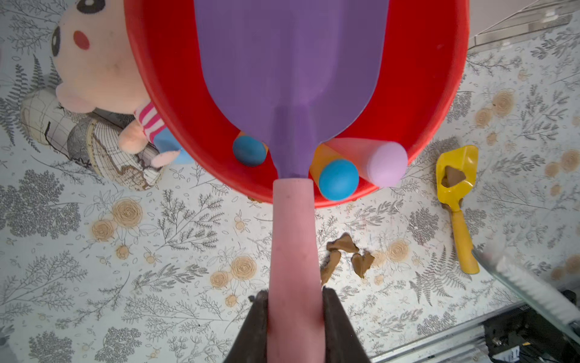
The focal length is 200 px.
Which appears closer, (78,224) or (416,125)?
(416,125)

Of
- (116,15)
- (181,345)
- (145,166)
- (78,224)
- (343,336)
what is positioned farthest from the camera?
(181,345)

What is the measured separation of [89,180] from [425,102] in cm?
40.2

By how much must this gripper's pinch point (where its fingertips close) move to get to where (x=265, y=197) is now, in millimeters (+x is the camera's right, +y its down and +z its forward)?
(-18, -41, 37)

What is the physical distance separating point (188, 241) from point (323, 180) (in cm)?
26.9

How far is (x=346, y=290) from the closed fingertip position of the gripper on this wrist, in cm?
30.3

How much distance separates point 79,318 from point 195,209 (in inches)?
9.08

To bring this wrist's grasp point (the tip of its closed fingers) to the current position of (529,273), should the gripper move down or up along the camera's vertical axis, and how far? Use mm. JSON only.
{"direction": "down", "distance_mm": 20}

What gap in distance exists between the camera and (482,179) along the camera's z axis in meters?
0.361

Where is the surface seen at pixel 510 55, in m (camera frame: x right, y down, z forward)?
(0.356, -0.195, 0.334)

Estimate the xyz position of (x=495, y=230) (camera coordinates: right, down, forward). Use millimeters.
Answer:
(378, 85, 381)

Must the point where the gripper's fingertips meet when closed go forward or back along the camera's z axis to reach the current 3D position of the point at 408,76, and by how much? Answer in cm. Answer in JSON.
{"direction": "forward", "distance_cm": 7.7}

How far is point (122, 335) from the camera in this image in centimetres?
31.4

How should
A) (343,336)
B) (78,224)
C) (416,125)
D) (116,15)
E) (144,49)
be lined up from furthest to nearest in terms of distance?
(78,224) > (116,15) > (416,125) > (144,49) > (343,336)

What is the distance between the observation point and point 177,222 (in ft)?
0.988

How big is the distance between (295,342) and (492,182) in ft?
1.526

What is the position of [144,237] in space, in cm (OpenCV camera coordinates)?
(-21.8, 7.5, 29.8)

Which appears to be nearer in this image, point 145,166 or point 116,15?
point 116,15

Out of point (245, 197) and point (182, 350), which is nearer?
point (245, 197)

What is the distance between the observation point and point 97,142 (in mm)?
237

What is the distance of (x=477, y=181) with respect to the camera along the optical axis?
36.0 cm

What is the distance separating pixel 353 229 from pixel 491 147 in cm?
27.8

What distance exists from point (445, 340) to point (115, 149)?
2.054 ft

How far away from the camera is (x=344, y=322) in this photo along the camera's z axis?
73mm

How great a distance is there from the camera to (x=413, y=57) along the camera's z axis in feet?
0.549

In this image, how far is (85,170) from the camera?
27.5cm

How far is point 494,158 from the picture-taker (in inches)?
14.12
